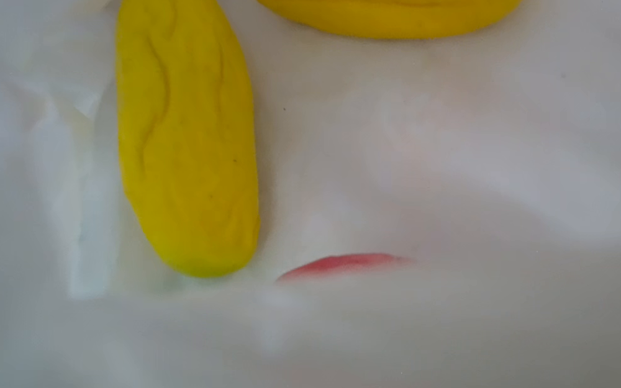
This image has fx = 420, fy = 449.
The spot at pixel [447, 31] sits 0.169 meters from the camera.
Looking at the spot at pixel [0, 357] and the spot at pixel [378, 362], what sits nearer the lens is the spot at pixel [378, 362].
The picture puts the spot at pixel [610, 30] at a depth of 0.151 meters.
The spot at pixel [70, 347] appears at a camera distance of 0.185 meters.
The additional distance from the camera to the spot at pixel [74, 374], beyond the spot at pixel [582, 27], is 0.026 meters.
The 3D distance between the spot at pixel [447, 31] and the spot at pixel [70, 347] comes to 0.192 meters.
